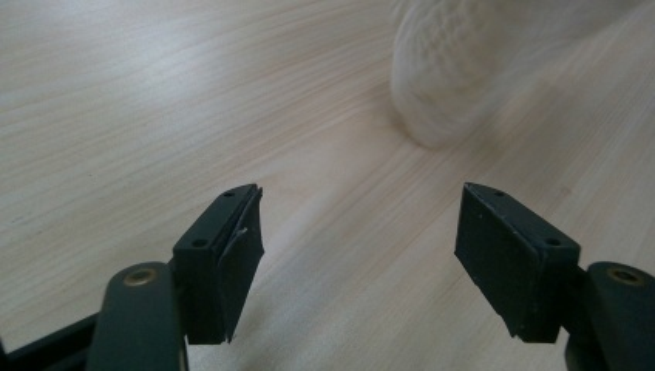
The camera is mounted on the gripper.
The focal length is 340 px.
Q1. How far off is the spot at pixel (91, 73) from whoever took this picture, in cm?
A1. around 18.7cm

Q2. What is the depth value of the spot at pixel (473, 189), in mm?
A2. around 95mm

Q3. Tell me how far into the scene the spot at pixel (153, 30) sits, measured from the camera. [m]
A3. around 0.216m

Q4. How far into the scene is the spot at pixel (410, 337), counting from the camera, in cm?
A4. around 13.3cm

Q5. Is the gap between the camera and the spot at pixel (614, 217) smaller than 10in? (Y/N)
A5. Y

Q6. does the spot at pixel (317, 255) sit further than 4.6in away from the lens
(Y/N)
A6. Y

